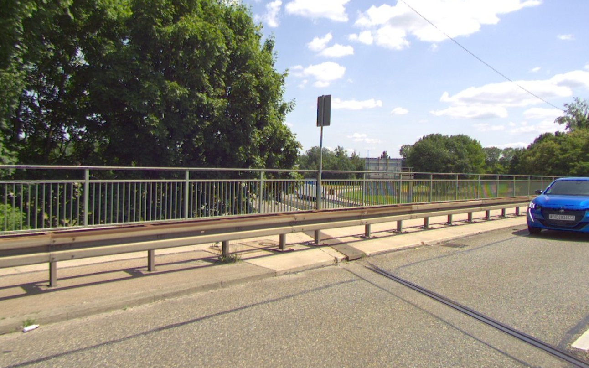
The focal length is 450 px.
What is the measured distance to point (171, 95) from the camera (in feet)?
37.8

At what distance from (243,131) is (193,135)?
150 centimetres

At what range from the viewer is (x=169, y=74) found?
12.9m

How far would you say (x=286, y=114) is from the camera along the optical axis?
14624mm

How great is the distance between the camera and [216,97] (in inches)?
497

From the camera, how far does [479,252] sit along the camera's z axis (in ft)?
29.1

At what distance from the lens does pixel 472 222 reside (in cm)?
1318

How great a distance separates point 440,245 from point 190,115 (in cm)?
711

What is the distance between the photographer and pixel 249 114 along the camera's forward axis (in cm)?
1315

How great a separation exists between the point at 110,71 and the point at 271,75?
4.56 metres

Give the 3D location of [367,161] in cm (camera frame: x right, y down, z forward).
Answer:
(844, -257, 5519)

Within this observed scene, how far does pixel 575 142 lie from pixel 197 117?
69.5 m

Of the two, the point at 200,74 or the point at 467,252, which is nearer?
the point at 467,252

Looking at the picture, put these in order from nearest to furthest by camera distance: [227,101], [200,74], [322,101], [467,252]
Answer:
[467,252] < [200,74] < [322,101] < [227,101]

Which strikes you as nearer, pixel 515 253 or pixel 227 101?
pixel 515 253

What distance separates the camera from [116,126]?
14.2m

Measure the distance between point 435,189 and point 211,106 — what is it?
1073cm

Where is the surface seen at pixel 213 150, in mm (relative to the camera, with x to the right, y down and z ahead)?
(-2464, -985, 13545)

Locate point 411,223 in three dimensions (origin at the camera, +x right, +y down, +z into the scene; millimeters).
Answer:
(2970, 965, 12184)

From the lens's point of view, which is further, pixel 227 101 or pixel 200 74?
pixel 227 101

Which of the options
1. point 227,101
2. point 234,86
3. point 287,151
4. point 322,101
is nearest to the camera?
point 234,86

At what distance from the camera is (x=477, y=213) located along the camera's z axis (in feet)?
51.8

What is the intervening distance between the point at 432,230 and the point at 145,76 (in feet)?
26.5
